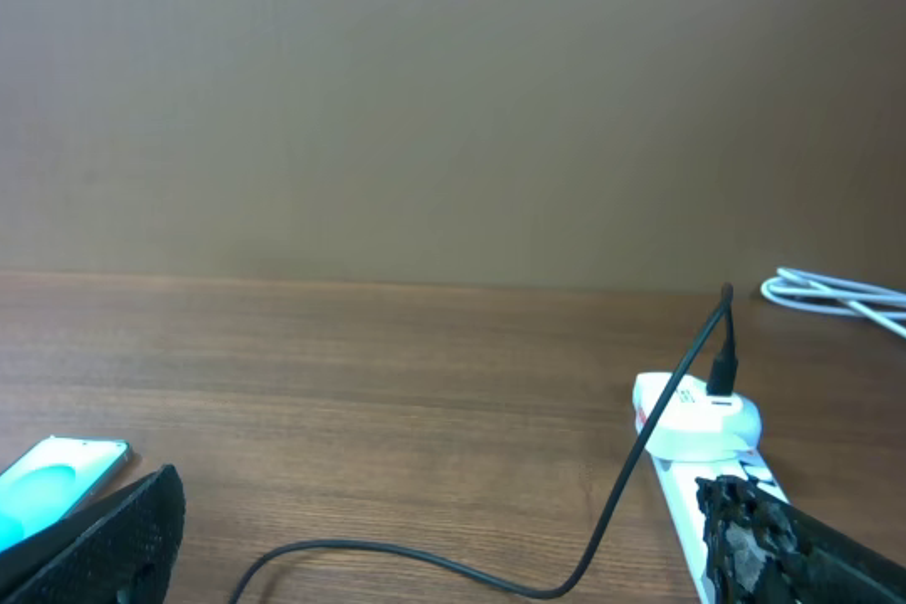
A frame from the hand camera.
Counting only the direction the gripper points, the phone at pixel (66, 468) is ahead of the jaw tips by 7.8 in.
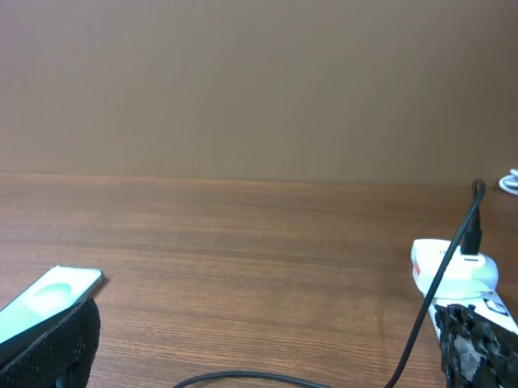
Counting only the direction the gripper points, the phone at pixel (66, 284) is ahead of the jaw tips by 9.1 in.
